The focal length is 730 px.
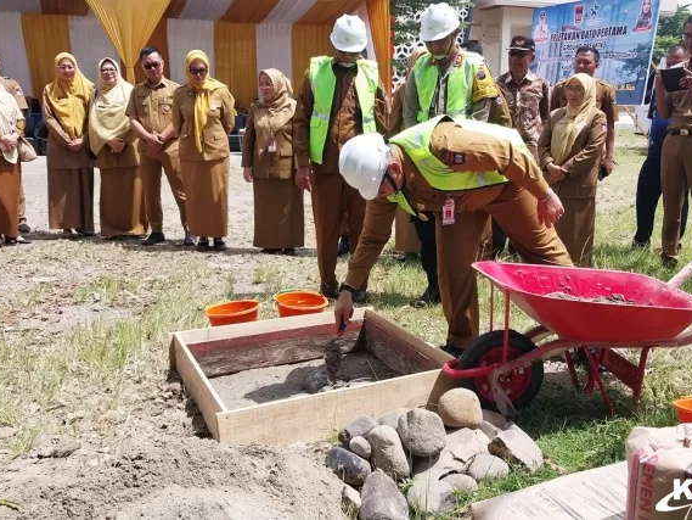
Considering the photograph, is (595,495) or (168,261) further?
(168,261)

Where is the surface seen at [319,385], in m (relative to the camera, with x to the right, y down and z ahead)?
(-0.13, 0.64, 3.73)

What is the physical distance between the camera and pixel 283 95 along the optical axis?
670 cm

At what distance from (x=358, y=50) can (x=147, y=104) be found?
282 cm

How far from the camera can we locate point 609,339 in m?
2.89

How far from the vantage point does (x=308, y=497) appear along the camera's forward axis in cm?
246

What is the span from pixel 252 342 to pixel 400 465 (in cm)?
158

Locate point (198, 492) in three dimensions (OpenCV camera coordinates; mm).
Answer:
(-475, 752, 2391)

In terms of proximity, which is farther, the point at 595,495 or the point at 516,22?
the point at 516,22

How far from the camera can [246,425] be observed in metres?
2.95

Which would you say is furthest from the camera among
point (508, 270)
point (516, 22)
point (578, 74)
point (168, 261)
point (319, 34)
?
point (516, 22)

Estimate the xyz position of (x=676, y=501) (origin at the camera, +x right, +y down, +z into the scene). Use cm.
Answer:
(88, 64, 188)

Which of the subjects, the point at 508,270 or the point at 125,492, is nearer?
the point at 125,492

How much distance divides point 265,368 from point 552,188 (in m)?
2.50

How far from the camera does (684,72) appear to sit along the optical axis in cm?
537

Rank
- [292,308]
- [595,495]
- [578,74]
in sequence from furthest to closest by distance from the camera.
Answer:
1. [578,74]
2. [292,308]
3. [595,495]

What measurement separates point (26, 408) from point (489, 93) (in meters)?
3.18

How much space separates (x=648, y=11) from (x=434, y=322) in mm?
8263

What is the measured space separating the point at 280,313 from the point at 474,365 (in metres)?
1.55

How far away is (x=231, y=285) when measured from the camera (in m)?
5.77

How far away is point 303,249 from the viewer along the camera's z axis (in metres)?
7.49

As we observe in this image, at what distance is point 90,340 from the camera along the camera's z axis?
14.4 feet

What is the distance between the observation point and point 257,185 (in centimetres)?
686
